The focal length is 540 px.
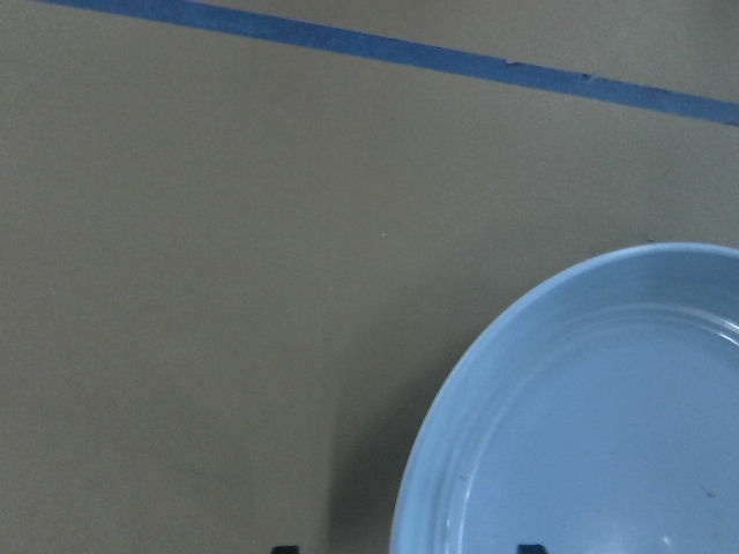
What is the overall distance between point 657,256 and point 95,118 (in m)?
0.190

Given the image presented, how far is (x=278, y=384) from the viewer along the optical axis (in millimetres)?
174

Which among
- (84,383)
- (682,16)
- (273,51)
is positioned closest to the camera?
(84,383)

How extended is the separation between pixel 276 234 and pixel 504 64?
10.8 centimetres

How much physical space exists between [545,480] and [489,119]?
5.04 inches

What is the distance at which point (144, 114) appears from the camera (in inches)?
7.04

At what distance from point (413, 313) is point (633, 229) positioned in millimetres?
91

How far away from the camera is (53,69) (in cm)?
17.6

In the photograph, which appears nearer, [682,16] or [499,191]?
[499,191]

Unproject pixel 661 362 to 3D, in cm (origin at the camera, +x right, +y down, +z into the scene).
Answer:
(10.3, 2.9, 19.0)

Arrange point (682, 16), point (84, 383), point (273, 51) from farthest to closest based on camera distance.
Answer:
point (682, 16), point (273, 51), point (84, 383)

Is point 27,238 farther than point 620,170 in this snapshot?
No

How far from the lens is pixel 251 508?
6.59 inches

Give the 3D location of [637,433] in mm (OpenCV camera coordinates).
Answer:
(92, 53, 185)

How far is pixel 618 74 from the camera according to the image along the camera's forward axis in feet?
0.687

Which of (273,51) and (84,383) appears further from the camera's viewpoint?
(273,51)

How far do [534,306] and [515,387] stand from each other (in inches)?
1.13

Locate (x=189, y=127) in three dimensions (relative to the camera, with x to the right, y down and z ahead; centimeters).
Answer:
(-6.1, -5.1, 18.1)

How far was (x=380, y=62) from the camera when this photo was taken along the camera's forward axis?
0.638 ft

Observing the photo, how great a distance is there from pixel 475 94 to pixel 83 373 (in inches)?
6.44

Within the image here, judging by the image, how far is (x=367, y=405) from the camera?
6.97 inches

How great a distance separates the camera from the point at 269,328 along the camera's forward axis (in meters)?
0.176

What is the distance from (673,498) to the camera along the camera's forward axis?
0.184 meters
